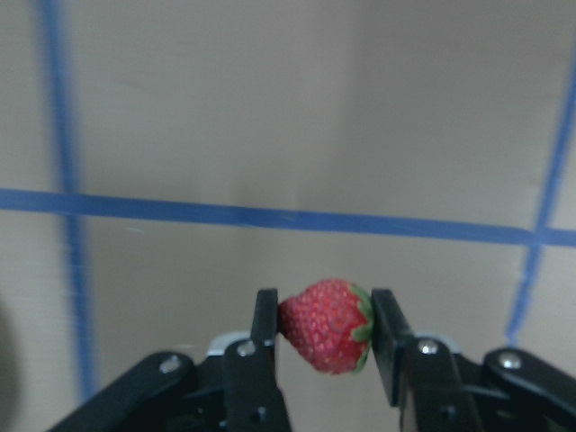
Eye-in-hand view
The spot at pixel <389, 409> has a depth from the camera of 25.5 cm.
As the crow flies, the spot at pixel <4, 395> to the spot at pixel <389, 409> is 21.4 cm.
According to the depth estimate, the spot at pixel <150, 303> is 21.5 cm from the camera.
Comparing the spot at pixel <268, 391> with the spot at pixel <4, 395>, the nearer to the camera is the spot at pixel <268, 391>.
